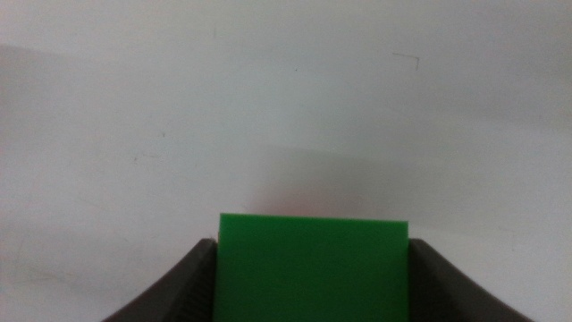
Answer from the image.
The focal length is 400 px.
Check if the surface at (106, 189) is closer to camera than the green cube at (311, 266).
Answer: No.
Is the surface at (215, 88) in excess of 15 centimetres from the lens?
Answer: Yes.
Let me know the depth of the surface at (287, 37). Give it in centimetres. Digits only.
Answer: 23.3
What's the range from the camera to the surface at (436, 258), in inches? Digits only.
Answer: 4.1
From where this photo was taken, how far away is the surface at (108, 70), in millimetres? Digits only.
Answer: 230
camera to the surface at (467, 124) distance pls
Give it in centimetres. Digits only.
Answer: 22.2
